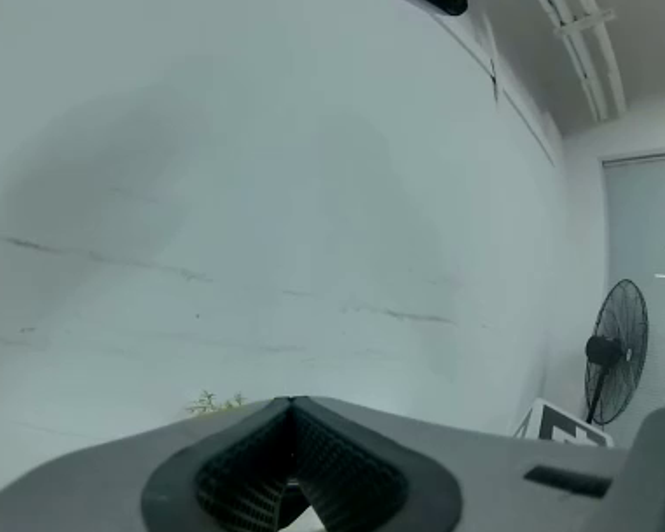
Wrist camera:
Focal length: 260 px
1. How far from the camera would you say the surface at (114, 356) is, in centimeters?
32.0 centimeters
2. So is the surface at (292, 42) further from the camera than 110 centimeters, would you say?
no
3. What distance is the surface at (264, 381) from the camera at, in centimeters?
46.4 centimeters
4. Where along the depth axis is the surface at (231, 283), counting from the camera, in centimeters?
43.1 centimeters
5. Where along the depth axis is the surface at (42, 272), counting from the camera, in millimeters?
258 millimeters
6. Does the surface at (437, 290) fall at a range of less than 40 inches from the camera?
yes
